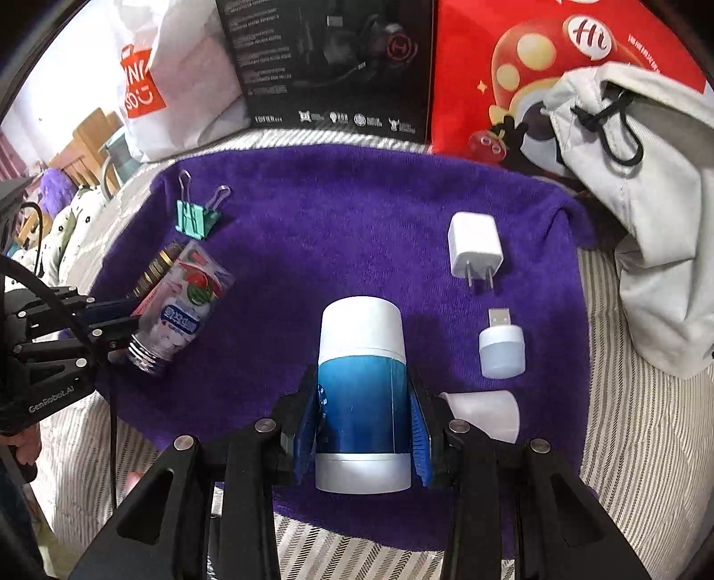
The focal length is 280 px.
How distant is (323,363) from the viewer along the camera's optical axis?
0.334 feet

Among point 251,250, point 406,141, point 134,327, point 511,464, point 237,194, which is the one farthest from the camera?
point 406,141

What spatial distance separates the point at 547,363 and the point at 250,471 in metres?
0.14

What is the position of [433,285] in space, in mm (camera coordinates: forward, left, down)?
(153, -41, -10)

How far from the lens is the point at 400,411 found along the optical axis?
0.296ft

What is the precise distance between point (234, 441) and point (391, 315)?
0.237 feet

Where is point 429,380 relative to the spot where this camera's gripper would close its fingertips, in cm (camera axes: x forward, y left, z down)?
(0.0, -3.2, 0.2)

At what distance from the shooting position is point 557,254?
0.13 m

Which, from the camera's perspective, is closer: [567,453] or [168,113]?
[567,453]

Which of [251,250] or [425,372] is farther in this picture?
[251,250]

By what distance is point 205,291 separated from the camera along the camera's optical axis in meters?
0.14

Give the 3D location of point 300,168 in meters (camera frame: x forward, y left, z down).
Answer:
(0.183, 0.046, -0.101)

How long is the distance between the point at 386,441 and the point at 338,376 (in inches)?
1.11

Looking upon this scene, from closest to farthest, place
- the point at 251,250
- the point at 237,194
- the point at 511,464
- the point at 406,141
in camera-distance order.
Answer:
the point at 511,464 → the point at 251,250 → the point at 237,194 → the point at 406,141

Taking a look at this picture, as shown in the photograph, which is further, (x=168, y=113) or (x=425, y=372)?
(x=168, y=113)

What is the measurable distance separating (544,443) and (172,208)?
0.966ft

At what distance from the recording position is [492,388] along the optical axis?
4.88 inches

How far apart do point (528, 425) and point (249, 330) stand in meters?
0.16

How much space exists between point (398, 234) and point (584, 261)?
14.9cm

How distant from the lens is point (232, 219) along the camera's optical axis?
0.627 feet

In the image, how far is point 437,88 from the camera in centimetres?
16.5

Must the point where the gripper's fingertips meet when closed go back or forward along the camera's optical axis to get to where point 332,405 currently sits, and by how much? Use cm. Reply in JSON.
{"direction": "back", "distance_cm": 3.9}

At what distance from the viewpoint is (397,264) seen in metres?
0.16

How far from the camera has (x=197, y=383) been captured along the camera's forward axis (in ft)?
0.45

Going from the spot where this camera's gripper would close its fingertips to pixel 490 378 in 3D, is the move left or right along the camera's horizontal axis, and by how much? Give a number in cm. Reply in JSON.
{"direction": "right", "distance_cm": 6.3}

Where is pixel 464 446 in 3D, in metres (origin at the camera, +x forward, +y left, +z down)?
(0.066, -0.029, 0.040)

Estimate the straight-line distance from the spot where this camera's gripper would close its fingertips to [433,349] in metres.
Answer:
0.04
